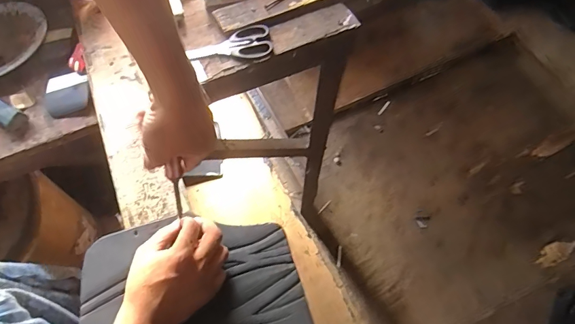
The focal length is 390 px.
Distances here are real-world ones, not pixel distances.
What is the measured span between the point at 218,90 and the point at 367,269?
2.762 feet

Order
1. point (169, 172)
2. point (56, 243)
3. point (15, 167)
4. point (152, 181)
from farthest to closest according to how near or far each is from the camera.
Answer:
point (56, 243) → point (15, 167) → point (152, 181) → point (169, 172)

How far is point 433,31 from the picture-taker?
5.226 feet

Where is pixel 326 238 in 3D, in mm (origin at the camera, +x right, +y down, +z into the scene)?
(117, 242, 1324)

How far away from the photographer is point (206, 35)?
2.209 ft

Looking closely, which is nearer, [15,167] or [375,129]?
[15,167]

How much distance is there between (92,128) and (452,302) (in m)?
1.11

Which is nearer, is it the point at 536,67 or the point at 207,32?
the point at 207,32

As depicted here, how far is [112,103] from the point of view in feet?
1.86

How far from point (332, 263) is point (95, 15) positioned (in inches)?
38.84

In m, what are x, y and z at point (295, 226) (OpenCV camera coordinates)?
(0.018, 0.211, 1.355)

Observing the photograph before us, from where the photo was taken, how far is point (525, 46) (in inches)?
63.48

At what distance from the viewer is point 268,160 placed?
56.02 inches

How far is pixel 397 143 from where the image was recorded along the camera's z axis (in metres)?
1.49

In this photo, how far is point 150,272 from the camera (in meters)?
0.41

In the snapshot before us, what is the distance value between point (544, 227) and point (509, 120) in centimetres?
38.5

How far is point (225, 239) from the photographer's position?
0.48 meters

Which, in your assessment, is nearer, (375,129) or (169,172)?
(169,172)

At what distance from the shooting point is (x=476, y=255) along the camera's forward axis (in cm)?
131.5

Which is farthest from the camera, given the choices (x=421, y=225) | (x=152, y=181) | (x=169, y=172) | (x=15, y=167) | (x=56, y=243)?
(x=421, y=225)

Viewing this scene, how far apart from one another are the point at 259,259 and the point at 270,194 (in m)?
0.92

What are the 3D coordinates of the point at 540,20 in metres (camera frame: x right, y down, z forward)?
(1.075, -0.614, 1.807)

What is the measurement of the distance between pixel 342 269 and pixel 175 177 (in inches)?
37.76
